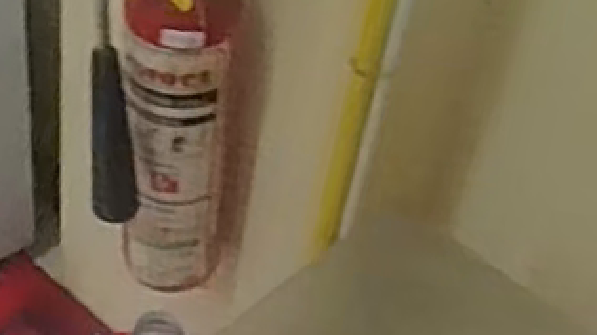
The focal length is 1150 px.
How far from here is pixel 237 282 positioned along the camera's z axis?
4.788ft

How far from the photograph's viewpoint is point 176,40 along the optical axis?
107.7 cm

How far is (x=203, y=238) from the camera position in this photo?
1320 millimetres

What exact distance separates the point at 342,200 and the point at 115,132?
0.776ft

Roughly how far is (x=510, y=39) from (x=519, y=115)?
0.08m

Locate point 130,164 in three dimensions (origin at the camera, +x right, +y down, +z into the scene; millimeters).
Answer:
(-171, -3, 1164)

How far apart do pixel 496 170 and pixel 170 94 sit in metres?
0.37

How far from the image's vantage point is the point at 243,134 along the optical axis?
1.27 m

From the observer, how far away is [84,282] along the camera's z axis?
5.840 feet

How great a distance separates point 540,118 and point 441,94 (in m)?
0.17

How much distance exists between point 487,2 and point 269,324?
1.690 feet

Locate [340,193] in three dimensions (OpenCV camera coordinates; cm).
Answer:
(4.1, 2.6, 115.5)

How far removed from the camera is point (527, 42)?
121.0 centimetres

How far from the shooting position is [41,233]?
1.92m

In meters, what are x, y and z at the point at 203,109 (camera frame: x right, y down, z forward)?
(-0.096, -0.058, 1.151)

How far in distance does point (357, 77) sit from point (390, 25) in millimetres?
61

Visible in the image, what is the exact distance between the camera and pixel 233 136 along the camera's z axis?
1.27 meters

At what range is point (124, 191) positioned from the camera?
1.17 m
